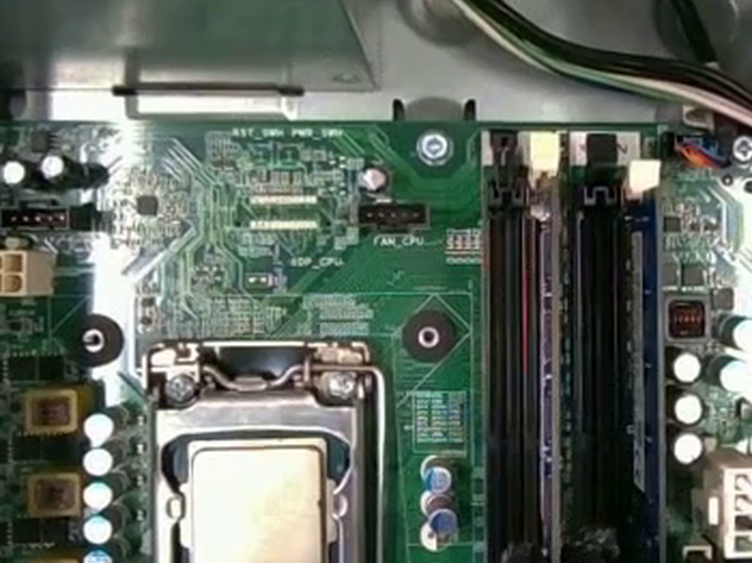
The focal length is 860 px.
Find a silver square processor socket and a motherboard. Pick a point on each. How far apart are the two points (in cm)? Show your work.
Silver square processor socket: at (269, 478), depth ≈ 18.8 cm
Motherboard: at (196, 402), depth ≈ 18.9 cm
Difference across the image ≈ 2.3 cm
Depth difference = 18.9 - 18.8 = 0.1 cm
Straight-line distance = sqrt(difference across the image^2 + depth difference^2) = sqrt(2.3^2 + 0.1^2) = 2.3 cm
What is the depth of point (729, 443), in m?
0.194
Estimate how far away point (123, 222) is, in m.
0.192
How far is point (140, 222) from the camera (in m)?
0.193
